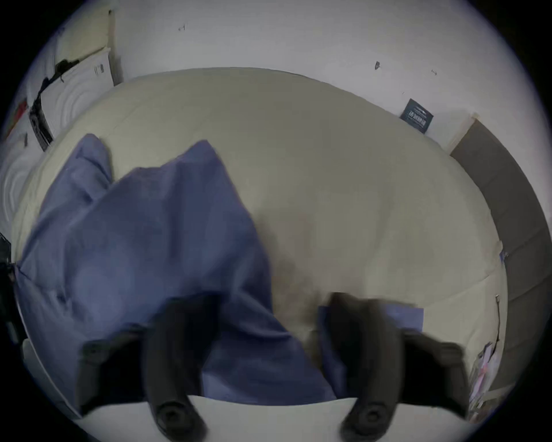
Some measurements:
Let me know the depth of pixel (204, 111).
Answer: Around 20.7 cm.
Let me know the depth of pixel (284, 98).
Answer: Around 27.4 cm.
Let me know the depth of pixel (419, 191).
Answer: Around 19.2 cm.
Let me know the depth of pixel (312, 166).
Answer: Around 17.1 cm.
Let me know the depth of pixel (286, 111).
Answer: Around 23.6 cm.
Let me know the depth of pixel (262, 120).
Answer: Around 20.5 cm.
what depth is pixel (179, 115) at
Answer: Around 19.6 cm.
